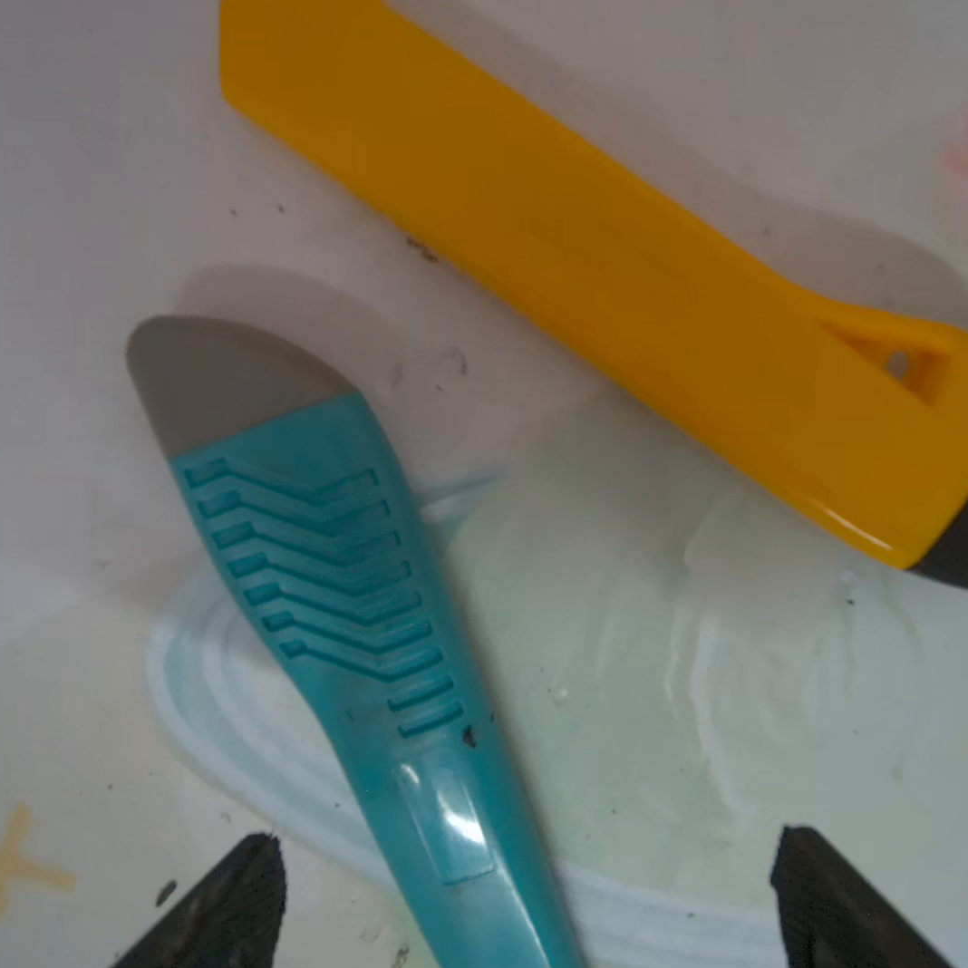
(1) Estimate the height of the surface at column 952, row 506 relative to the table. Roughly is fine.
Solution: ~2 centimetres.
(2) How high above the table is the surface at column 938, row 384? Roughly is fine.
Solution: ~2 centimetres.
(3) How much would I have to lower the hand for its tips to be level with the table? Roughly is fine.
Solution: ~3 centimetres.
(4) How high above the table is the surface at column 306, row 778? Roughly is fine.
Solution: ~0 centimetres.
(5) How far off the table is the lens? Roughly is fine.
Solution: ~11 centimetres.
